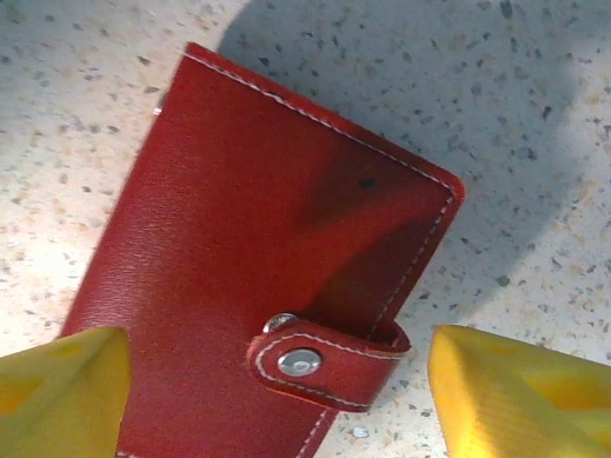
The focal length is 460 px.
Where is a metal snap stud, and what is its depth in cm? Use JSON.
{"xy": [298, 363], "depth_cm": 10.8}
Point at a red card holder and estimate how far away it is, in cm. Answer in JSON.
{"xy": [272, 234], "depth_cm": 10.8}
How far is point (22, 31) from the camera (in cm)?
11.7
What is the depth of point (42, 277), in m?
0.129
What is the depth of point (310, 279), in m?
0.110
